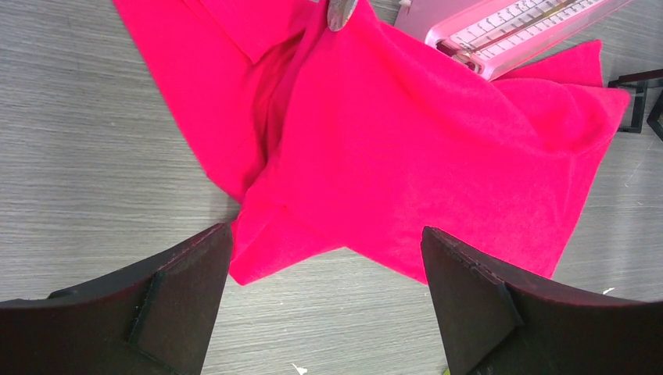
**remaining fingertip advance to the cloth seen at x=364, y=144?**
14.2cm

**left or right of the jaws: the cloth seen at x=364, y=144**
right

